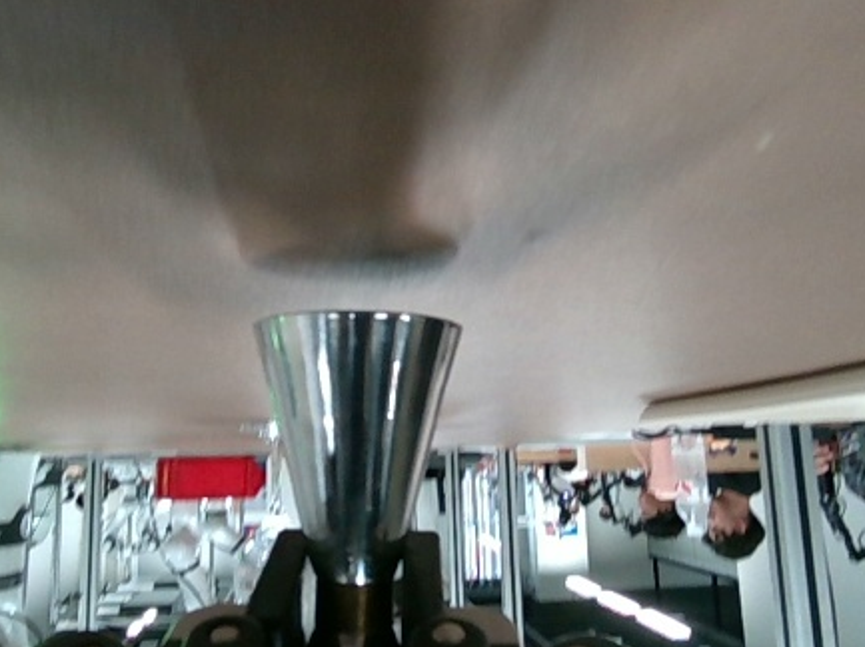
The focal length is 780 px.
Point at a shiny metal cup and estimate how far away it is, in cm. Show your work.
Position in the image: (354, 378)
Edge pixels: (358, 312), (358, 584)
Size in the image = 584 - 312 = 272 px
Real size ≈ 4.8 cm
Distance = focal length · real size / size in the image = 780 · 4.8 / 272 = 13.8 cm
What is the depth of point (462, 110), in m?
0.087
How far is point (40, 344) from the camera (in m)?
0.235
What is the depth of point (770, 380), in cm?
40.6
